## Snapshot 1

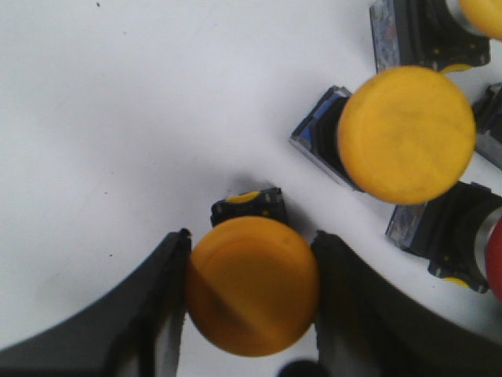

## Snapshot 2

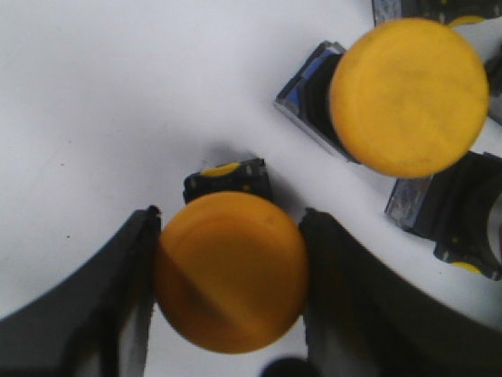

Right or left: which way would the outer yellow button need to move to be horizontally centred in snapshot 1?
Left.
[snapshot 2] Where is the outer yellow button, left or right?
Right.
